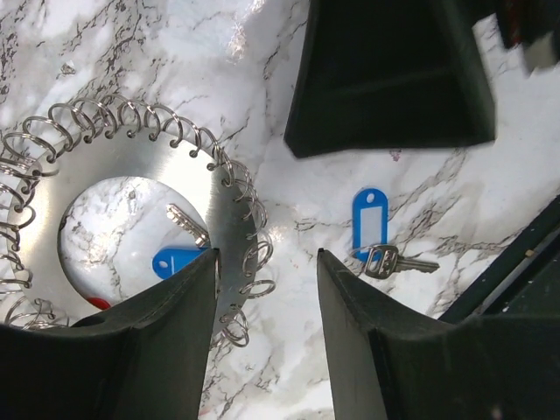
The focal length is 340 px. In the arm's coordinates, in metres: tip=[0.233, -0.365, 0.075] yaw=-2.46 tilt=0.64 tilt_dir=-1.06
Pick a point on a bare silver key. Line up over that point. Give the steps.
Bare silver key: pixel (389, 262)
Where the gripper would land: (259, 221)
Error right in the image ~ 0.084 m
Error up in the image ~ -0.031 m
Image right, in the arm's axes = (cos(yaw), sin(yaw)) = (cos(-2.46), sin(-2.46)) = (-0.777, -0.630)
Image up, in the arm's axes = (-sin(yaw), cos(yaw)) = (0.630, -0.777)
Move = error right * image right + error up * image up = 0.084 * (-0.777, -0.630) + (-0.031) * (0.630, -0.777) = (-0.085, -0.029) m
Target = tip + move = (0.233, -0.365) + (-0.085, -0.029) = (0.148, -0.394) m
Distance to move = sqrt((-0.085)**2 + (-0.029)**2) = 0.090 m
Lined up before the move (within 0.02 m)? 0.090 >= 0.02, so no
